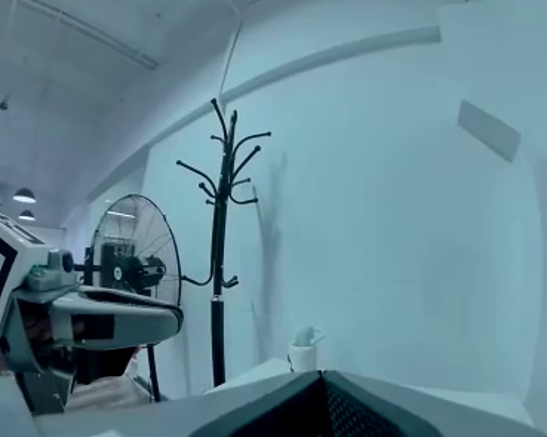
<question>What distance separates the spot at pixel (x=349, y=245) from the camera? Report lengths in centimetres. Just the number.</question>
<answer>74.7</answer>
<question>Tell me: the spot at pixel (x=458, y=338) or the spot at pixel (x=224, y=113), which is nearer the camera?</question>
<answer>spot at pixel (x=458, y=338)</answer>
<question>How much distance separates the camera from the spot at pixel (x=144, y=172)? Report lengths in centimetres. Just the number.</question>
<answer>196.6</answer>
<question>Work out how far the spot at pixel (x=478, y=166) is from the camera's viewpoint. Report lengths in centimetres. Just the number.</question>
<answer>54.1</answer>
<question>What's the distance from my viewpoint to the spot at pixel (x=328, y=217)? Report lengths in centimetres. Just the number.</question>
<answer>82.1</answer>
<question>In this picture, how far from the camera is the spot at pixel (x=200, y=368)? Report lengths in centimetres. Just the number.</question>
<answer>109.2</answer>
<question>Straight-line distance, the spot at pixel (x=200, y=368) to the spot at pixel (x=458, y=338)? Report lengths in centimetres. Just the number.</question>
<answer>126.8</answer>
